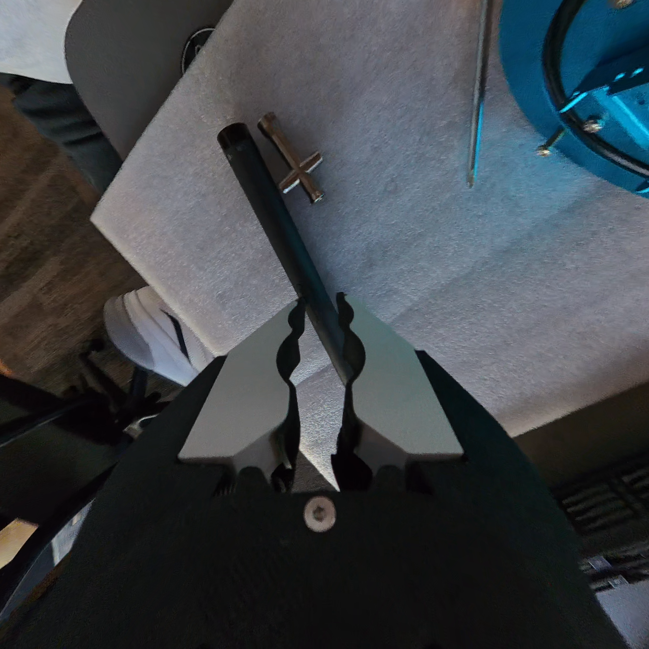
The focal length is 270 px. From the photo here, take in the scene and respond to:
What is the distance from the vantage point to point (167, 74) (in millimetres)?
145

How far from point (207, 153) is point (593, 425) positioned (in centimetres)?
28.0

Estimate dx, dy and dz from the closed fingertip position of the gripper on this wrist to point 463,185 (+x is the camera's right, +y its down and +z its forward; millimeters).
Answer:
(71, -56, -18)

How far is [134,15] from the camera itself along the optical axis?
138 millimetres

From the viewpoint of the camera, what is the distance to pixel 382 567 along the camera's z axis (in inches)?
1.72

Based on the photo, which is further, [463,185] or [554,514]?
[463,185]

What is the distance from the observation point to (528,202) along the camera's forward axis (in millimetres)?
133

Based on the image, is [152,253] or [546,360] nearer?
[546,360]

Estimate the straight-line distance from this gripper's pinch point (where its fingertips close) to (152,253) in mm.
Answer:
119

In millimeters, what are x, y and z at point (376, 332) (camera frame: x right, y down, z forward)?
(20, 3, 106)

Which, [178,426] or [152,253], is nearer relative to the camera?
[178,426]

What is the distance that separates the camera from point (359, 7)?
120mm

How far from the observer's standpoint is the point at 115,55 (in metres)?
0.146

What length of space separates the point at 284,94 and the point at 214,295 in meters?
0.118

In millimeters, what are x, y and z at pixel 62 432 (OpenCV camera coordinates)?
(-639, 262, 664)

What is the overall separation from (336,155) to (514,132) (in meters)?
0.082

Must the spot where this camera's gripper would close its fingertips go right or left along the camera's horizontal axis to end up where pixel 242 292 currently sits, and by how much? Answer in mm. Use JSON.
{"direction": "left", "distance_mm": 52}

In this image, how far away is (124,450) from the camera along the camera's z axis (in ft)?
2.382

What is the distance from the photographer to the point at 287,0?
0.123 metres

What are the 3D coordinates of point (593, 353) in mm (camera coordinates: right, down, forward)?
(149, 16, 151)

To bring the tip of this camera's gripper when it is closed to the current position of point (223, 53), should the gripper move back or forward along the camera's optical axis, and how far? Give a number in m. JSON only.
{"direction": "back", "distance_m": 0.019}

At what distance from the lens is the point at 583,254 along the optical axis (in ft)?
0.447

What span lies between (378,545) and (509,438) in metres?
0.043

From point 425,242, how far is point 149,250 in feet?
0.564

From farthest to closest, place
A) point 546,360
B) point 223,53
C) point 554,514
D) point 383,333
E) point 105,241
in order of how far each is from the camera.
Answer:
point 105,241 > point 546,360 > point 223,53 > point 383,333 > point 554,514

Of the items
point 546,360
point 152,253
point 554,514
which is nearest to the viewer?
point 554,514

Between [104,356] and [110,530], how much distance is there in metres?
1.448
